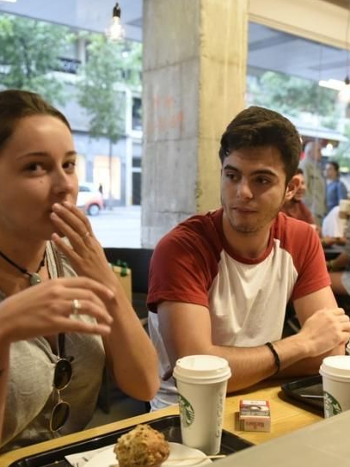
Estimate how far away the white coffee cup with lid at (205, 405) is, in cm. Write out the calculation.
Edges: (204, 354), (191, 447)
Physical span ≈ 16.6 cm
Apparent span = √((204 - 191)² + (447 - 354)²) = 94 px
Focal length ≈ 550 px
Depth = focal length × physical span / apparent span = 550 × 16.6 / 94 = 97.1 cm
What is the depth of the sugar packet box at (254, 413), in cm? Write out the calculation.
Edges: (237, 415), (270, 415)
Physical span ≈ 6.8 cm
Apparent span = 270 - 237 = 33 px
Depth = focal length × physical span / apparent span = 550 × 6.8 / 33 = 113.3 cm
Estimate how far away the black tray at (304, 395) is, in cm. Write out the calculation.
Edges: (280, 395), (323, 395)
Physical span ≈ 10.6 cm
Apparent span = 323 - 280 = 43 px
Depth = focal length × physical span / apparent span = 550 × 10.6 / 43 = 135.6 cm
